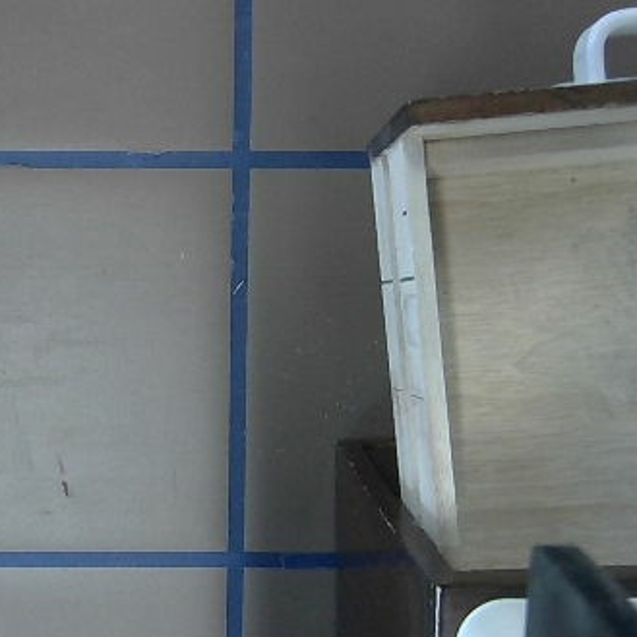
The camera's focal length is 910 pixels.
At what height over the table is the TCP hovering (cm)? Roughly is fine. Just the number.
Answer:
37
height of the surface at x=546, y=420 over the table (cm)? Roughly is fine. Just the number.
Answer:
12
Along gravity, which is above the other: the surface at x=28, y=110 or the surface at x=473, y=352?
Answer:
surface at x=473, y=352
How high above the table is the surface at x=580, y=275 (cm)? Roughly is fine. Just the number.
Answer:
12
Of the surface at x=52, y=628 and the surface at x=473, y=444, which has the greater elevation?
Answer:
surface at x=473, y=444
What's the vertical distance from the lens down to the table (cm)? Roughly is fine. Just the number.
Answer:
52
